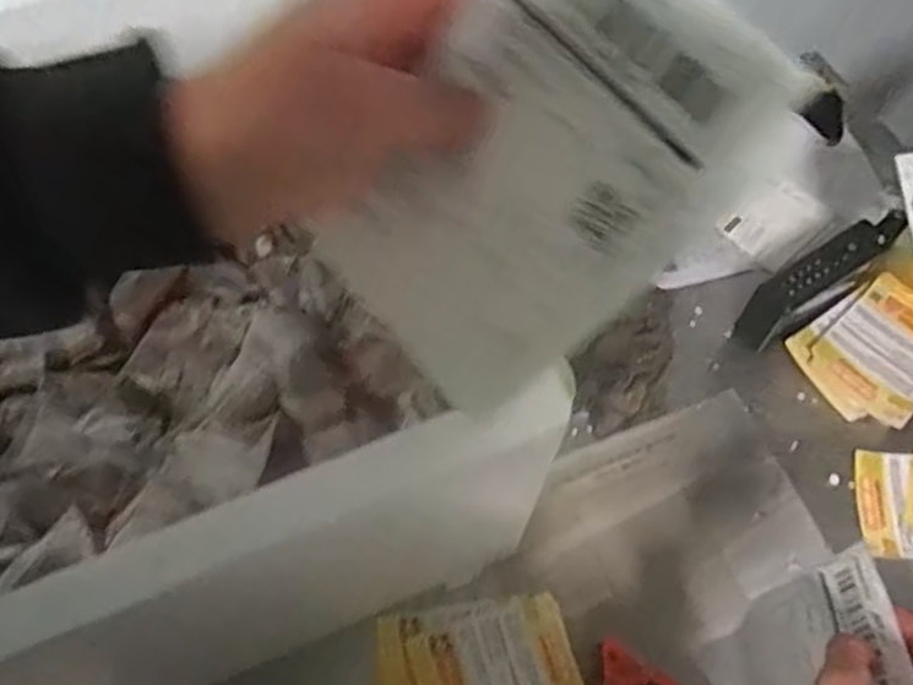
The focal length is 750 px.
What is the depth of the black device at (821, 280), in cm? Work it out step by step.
Edge pixels: (731, 342), (898, 209)
Physical span ≈ 20.8 cm
Apparent span = √((898 - 731)² + (342 - 209)²) = 213 px
Distance = focal length · physical span / apparent span = 750 · 20.8 / 213 = 73.2 cm
